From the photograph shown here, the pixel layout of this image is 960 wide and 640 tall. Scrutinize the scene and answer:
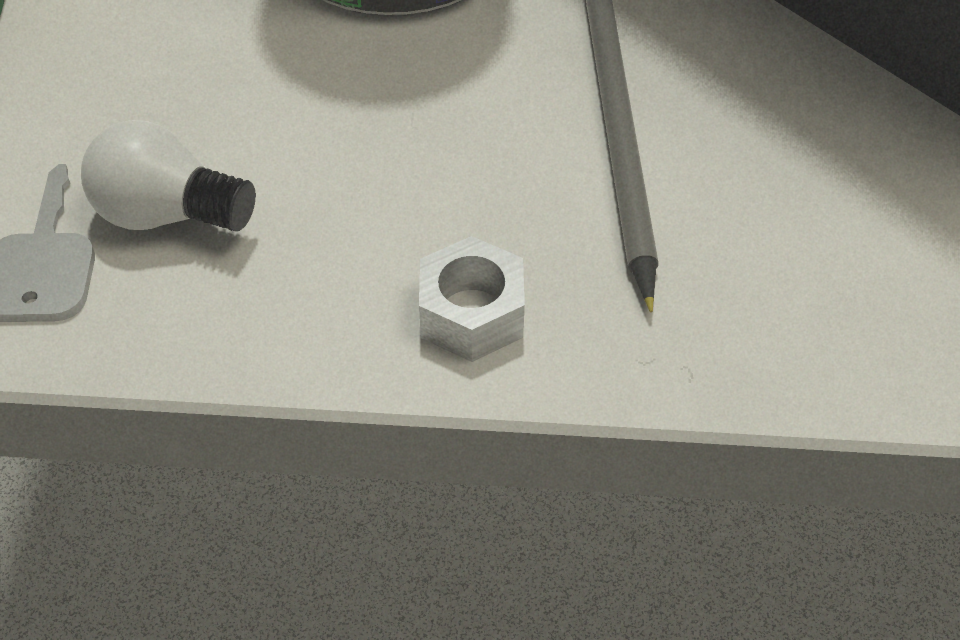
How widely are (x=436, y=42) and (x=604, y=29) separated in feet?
0.166

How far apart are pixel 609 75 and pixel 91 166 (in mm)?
146

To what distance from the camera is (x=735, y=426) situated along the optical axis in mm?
311

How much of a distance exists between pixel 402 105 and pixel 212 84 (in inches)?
2.24

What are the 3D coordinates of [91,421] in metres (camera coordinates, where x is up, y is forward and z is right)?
(-0.025, 0.322, -0.096)

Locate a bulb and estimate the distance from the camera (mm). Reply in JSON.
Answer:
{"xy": [158, 181], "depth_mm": 330}

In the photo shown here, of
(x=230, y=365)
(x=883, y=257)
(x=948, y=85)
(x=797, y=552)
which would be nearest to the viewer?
(x=230, y=365)

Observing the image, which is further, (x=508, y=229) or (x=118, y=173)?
(x=508, y=229)

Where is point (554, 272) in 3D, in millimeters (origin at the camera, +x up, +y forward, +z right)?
(12, 340, 19)

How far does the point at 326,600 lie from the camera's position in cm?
115.0

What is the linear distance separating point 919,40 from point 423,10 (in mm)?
145

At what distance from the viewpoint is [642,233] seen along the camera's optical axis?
1.108 ft

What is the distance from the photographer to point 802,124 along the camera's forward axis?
0.373m

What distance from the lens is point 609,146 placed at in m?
0.362

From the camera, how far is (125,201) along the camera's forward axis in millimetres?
330

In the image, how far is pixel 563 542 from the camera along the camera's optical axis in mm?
1184

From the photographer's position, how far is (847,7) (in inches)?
15.16
